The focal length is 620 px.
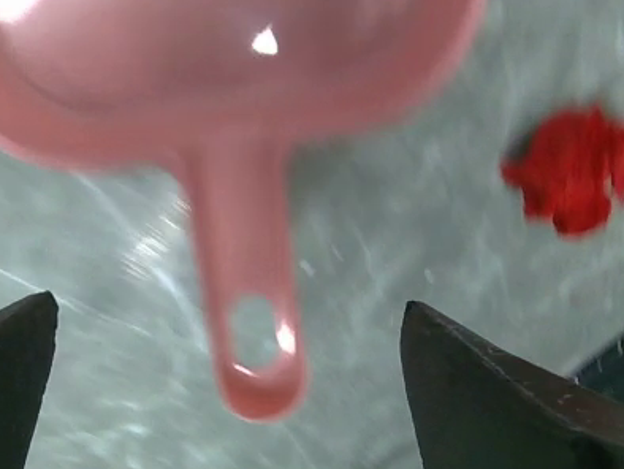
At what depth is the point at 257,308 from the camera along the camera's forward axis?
0.717 ft

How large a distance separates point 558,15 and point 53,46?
0.15 metres

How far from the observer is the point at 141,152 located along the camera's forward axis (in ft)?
0.61

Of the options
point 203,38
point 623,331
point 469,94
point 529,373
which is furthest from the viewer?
point 623,331

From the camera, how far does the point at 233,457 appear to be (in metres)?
0.25

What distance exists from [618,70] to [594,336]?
10.4 centimetres

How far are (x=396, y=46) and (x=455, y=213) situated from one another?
0.06 m

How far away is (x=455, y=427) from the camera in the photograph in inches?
4.35

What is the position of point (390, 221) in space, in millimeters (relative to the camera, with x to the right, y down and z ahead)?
(26, -4, 212)

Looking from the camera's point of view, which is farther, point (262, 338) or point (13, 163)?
point (262, 338)

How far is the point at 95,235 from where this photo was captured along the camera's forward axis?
196 millimetres

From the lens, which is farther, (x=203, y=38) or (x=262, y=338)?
(x=262, y=338)

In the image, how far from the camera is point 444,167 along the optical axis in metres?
0.21

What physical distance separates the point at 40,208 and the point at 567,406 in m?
0.16

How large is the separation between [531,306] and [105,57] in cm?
17.3

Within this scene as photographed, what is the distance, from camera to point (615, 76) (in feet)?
0.67

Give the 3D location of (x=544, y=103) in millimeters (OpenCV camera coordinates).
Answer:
(72, -41, 203)

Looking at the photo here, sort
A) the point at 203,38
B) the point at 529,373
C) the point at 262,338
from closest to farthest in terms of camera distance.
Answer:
the point at 529,373
the point at 203,38
the point at 262,338

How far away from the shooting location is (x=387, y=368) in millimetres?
241

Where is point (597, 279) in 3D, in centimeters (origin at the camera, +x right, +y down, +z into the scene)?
(10.5, 1.7, 23.8)

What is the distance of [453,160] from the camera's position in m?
0.21

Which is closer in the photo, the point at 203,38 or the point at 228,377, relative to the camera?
the point at 203,38

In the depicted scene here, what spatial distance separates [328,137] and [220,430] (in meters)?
0.12
